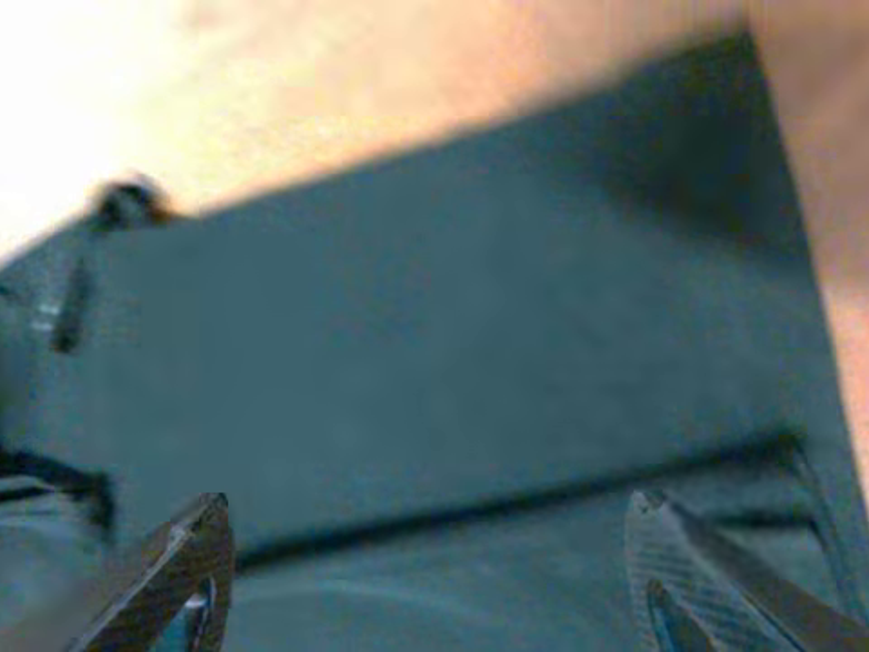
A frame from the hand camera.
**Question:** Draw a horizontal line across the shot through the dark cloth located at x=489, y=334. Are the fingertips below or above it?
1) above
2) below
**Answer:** 2

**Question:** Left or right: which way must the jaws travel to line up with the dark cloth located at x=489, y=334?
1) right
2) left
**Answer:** 1

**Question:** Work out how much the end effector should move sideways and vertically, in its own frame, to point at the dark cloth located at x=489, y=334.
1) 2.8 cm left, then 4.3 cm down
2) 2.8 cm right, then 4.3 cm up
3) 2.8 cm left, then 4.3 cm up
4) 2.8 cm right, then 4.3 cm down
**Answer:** 4

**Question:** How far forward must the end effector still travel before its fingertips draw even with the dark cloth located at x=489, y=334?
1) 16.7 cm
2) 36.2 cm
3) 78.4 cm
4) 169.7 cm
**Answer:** 1

